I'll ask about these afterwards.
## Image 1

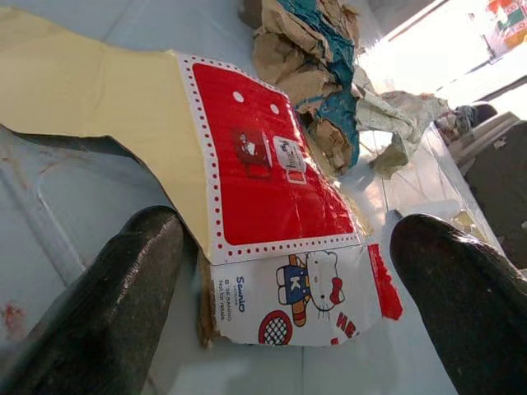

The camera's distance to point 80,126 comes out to 9.6 centimetres.
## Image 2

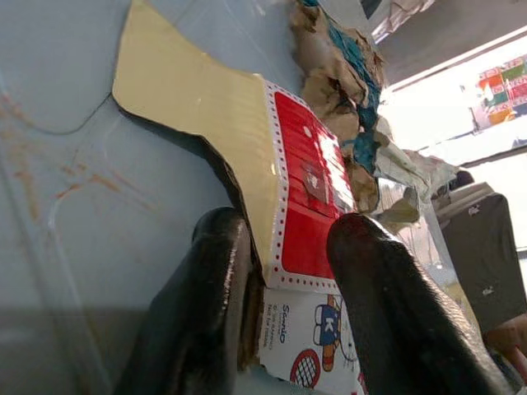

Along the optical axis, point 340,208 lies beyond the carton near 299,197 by 2.0 centimetres.
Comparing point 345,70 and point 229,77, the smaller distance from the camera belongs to point 229,77.
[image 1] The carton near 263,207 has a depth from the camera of 11.5 centimetres.
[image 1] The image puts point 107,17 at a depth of 12.4 centimetres.
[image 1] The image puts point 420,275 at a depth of 8.6 centimetres.
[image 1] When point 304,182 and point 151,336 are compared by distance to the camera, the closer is point 151,336.
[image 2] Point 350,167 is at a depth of 21.3 centimetres.
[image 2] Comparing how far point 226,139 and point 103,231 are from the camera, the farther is point 226,139.
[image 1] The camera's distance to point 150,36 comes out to 13.6 centimetres.
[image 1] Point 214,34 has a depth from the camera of 17.3 centimetres.
